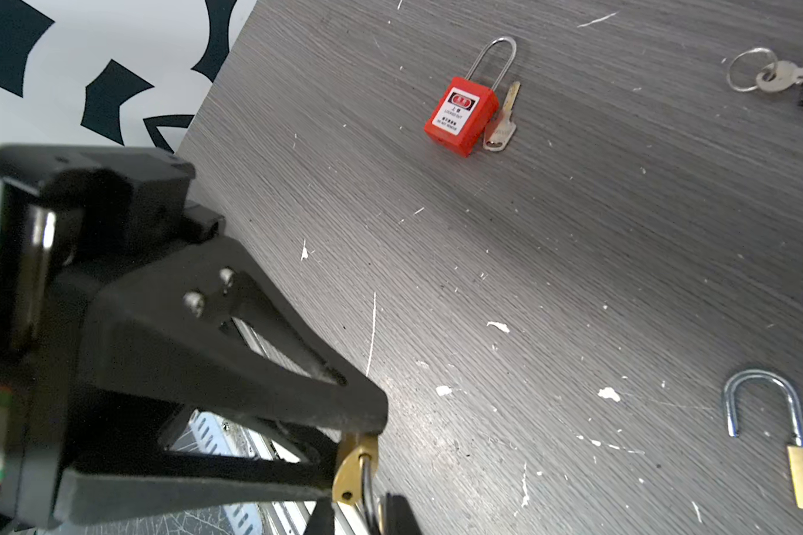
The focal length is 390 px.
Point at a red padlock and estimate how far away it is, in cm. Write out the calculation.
Position in the image: (467, 107)
Edge pixels: (454, 77), (498, 104)
Span in the image = √((498 − 454)² + (104 − 77)²) = 52 px
True span ≈ 4.1 cm
Distance = focal length × true span ÷ span in the image = 390 × 4.1 ÷ 52 = 30.7 cm
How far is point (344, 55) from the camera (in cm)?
42.0
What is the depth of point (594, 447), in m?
0.238
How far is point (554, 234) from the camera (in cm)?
27.2
